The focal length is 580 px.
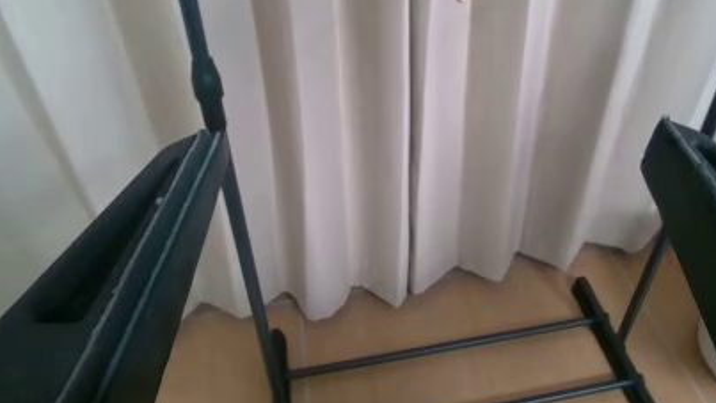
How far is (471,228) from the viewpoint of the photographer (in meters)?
1.353

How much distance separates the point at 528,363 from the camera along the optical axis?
1317 mm

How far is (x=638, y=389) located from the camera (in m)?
1.220

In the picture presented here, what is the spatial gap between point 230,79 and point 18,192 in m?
0.485

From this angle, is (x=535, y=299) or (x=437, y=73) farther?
(x=535, y=299)

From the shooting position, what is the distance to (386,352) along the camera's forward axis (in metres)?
1.361

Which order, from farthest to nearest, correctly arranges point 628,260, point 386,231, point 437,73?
1. point 628,260
2. point 386,231
3. point 437,73

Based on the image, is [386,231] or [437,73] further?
[386,231]

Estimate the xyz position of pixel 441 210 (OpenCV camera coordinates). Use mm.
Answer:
(184, 17, 1272)

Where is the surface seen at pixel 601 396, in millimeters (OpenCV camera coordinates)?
(526, 421, 1247)

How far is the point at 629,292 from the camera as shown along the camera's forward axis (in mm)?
1440

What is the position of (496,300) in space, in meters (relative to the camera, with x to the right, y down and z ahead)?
(0.346, 0.246, 1.448)

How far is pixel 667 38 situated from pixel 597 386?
0.744m

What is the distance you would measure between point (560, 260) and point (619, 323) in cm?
20.1

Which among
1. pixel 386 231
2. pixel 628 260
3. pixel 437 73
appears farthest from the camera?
pixel 628 260

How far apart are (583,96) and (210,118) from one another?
75.9cm

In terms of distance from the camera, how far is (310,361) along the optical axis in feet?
4.439

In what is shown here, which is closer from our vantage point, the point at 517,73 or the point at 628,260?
the point at 517,73

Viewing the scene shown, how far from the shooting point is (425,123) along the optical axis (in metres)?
1.066

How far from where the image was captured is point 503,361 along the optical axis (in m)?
1.325

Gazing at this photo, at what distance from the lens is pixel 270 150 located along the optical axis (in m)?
1.099

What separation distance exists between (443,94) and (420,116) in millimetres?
60

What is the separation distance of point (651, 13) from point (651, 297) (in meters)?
0.727
